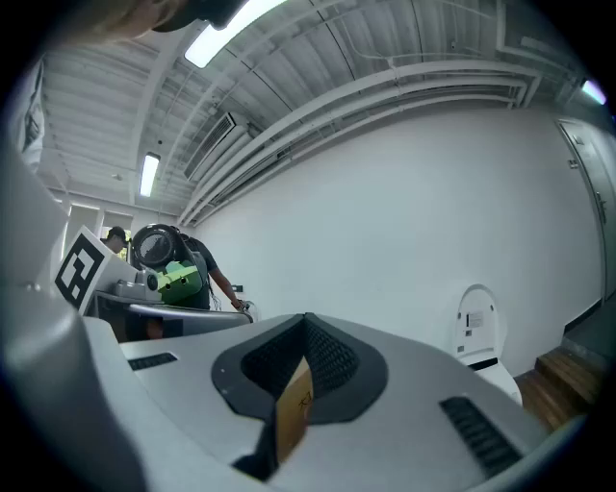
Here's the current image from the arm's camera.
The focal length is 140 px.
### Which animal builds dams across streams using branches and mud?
The beaver

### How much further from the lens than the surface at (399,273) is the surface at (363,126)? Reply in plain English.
1.0 feet behind.

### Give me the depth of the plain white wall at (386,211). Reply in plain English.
That's 3.5 feet.

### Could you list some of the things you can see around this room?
People, a white wall, ceiling pipes, lights, a black-and-white marker, a door, wooden steps

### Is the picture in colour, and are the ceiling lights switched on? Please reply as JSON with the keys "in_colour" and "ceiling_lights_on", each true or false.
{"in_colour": true, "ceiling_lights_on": true}

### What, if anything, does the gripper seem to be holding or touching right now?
A thin, flat tan piece, like cardboard, is at the dark textured gripper opening, but I can't tell whether it is being held or is part of the gripper.

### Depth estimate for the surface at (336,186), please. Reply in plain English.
4.4 feet.

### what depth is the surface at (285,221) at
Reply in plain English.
Approximately 5.4 feet.

